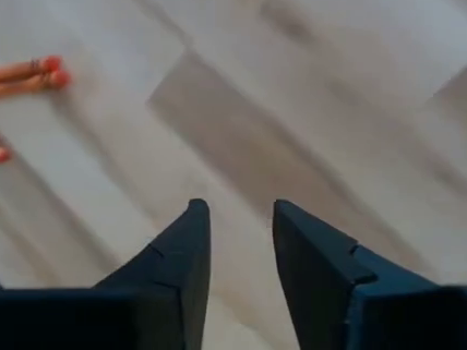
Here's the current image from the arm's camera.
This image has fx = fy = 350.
L/R offset to the orange crayon located at (x=18, y=71) from the tips? Tell me briefly.
12.9 centimeters left, approximately.
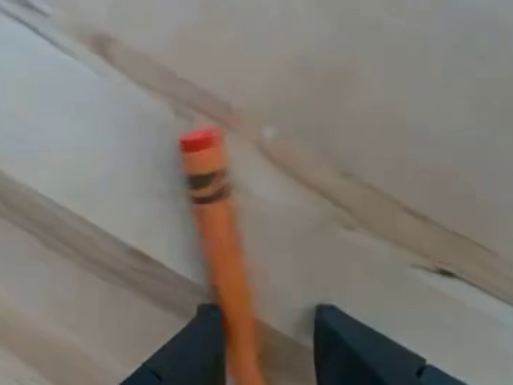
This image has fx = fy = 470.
L/R offset to the orange-red crayon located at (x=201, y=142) from the tips? Tell me briefly.
1.7 centimeters left, approximately.
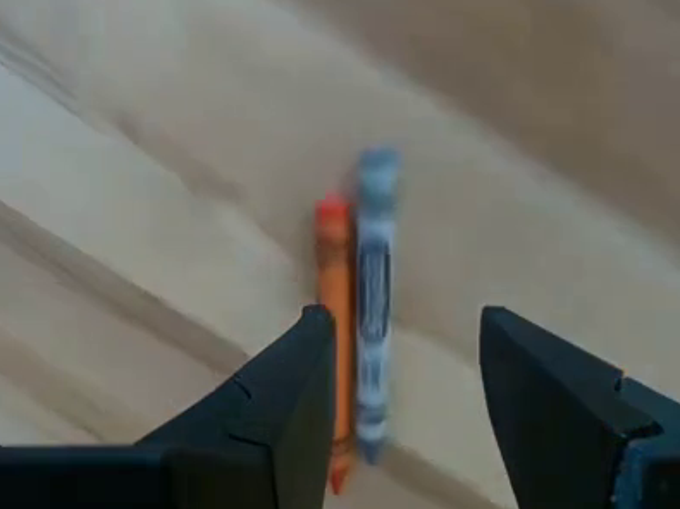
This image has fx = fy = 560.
L/R offset to the blue crayon located at (x=377, y=172) from the tips? Tell me briefly.
0.7 centimeters left, approximately.
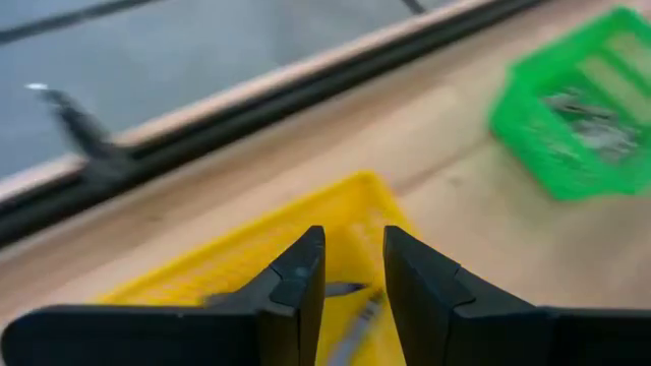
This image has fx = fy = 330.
L/R offset to the green bin located at (x=593, y=64) from the tips? Tell me briefly.
23.2 centimeters right, approximately.
